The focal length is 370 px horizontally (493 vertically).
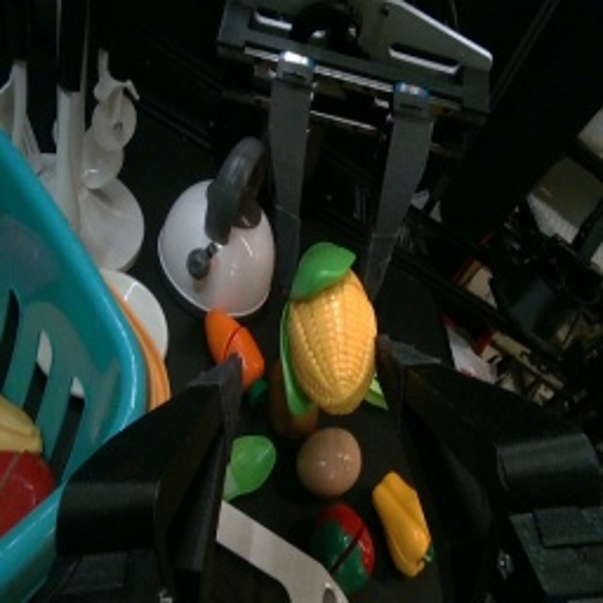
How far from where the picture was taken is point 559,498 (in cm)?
7.2

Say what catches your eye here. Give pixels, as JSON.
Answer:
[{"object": "brown ball", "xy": [330, 462]}, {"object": "corn", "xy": [330, 342]}]

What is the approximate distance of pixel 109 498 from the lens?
70 mm

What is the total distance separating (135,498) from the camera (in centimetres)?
7.0

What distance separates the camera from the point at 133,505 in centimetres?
6.9

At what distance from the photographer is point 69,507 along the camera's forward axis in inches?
2.73

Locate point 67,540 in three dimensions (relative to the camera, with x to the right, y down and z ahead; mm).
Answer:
(-44, 33, 68)

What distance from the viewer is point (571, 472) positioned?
0.072 meters

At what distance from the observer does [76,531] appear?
2.69 inches

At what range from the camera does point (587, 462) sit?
0.238 feet

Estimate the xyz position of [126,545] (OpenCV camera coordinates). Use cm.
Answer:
(-3.3, 3.4, 6.9)
